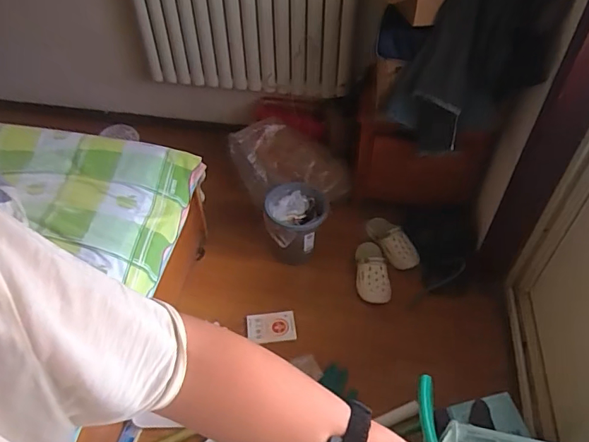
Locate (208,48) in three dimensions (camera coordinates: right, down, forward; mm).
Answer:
(-359, -722, 1958)

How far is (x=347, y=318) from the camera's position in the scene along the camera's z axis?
5.775ft

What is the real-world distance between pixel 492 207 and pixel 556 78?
528mm

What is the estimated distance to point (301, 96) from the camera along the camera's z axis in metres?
2.044

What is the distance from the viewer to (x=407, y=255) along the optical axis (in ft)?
6.122

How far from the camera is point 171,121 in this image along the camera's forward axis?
2326mm

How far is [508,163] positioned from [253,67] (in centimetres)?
108.7

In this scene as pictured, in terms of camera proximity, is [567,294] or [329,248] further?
[329,248]

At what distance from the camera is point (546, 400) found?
1312 mm

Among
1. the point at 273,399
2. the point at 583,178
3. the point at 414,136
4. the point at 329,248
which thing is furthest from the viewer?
the point at 329,248

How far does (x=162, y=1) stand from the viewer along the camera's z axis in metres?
1.858

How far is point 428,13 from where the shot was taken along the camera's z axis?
52.94 inches

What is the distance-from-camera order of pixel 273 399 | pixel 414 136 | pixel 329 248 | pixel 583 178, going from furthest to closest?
pixel 329 248
pixel 414 136
pixel 583 178
pixel 273 399

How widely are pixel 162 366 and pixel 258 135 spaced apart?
5.660ft

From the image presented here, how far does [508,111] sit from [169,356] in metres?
1.390

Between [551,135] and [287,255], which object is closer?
[551,135]

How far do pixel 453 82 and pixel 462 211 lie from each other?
20.46 inches

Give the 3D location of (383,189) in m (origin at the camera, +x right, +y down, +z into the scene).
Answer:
(0.371, -0.131, 1.959)

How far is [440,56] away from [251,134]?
839 mm

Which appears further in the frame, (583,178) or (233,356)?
(583,178)

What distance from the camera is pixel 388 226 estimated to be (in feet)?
6.463

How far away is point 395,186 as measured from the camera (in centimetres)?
190.6

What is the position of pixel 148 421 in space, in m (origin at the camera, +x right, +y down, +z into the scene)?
(-0.442, 0.609, 1.419)
